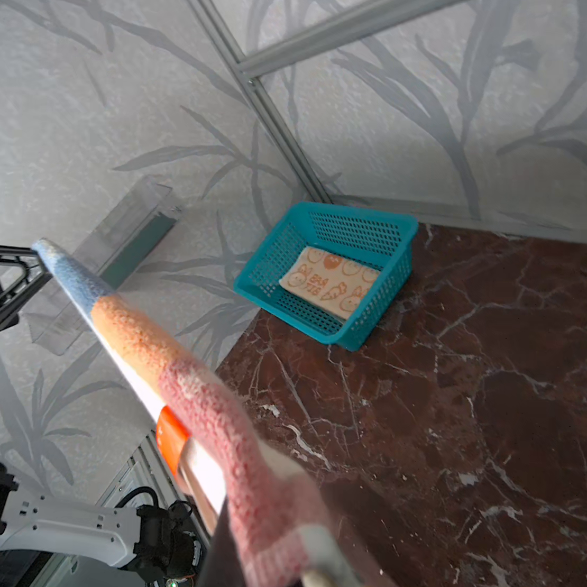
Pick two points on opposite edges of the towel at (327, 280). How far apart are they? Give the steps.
True size: about 12.1 cm
Endpoints: (315, 304), (340, 256)
Size in the image = sqrt((340 - 315)^2 + (304 - 256)^2) = 54 px
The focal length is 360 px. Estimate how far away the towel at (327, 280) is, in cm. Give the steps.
Depth = focal length * true size / size in the image = 360 * 12.1 / 54 = 80.7 cm
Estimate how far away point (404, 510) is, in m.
0.482
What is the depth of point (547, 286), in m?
0.527
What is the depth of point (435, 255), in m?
0.674
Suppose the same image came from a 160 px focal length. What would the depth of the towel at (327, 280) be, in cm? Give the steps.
Depth = focal length * true size / size in the image = 160 * 12.1 / 54 = 35.9 cm
